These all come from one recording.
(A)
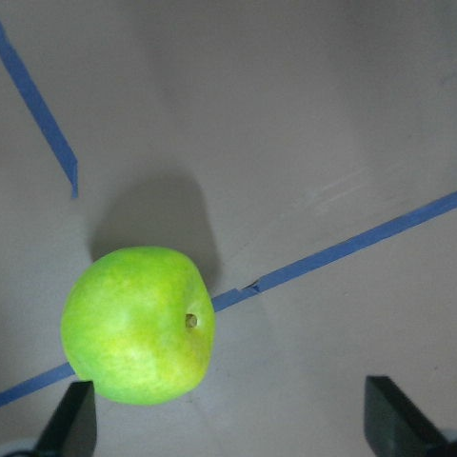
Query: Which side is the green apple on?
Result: left
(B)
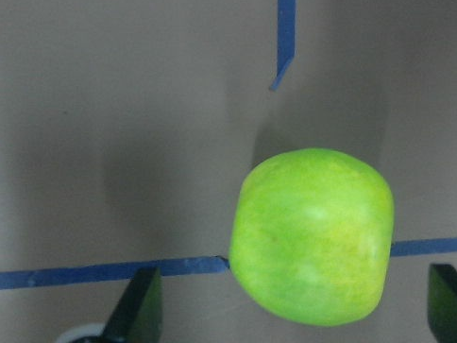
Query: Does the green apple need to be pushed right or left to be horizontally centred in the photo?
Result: left
